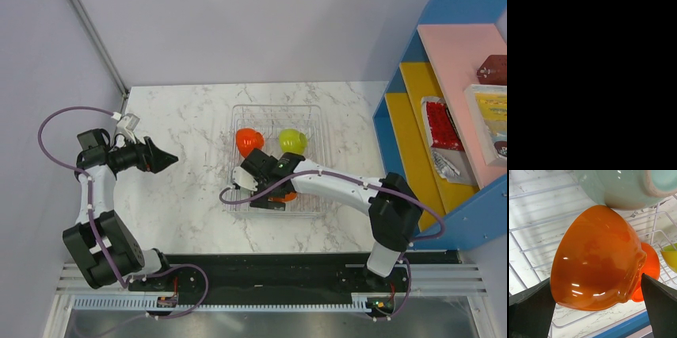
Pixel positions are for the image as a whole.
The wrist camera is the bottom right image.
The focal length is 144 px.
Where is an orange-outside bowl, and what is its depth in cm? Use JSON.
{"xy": [595, 259], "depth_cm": 11.0}
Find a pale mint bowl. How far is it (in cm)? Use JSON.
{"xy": [631, 188], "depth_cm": 10.6}
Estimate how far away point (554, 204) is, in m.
0.168
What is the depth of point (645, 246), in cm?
22.4
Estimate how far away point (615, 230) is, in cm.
12.0
